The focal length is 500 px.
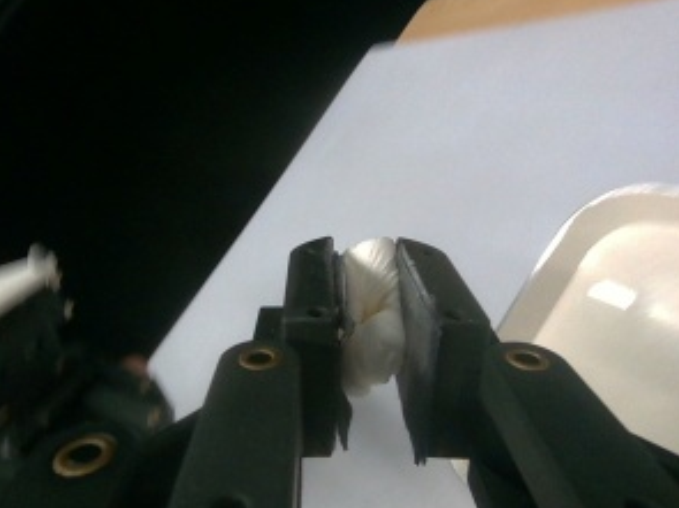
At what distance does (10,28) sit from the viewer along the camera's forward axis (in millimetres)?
825

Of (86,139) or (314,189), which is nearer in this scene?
(314,189)

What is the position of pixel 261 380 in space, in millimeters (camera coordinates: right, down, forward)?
(-10, 17, 66)

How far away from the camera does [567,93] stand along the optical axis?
31.6 centimetres

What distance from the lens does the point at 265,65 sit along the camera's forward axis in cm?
93.6

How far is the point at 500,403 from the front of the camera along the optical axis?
2.65 inches

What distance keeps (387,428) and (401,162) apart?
0.695 ft

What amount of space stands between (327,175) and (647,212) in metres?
0.289

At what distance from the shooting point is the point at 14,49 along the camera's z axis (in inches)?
32.92

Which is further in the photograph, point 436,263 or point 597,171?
point 597,171

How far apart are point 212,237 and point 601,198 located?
84.5cm

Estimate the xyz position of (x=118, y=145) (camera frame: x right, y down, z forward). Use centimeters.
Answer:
(-41.1, -20.1, 90.9)

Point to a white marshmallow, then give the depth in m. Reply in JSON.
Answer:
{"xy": [371, 325], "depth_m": 0.092}

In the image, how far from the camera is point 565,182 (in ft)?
0.924

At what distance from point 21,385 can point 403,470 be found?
0.181 meters

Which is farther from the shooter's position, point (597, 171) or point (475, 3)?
point (475, 3)

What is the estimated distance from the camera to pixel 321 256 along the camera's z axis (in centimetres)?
10.4

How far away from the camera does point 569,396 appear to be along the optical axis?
2.52 inches
